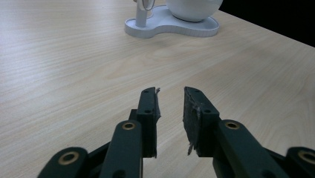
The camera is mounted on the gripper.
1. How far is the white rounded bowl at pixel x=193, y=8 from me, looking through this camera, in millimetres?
326
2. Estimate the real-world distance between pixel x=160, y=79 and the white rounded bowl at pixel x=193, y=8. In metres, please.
0.204
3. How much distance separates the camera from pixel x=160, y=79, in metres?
0.210
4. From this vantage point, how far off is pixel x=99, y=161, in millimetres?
67
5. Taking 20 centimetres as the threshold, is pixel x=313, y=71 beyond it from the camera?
yes
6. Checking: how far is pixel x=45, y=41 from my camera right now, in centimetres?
22.8
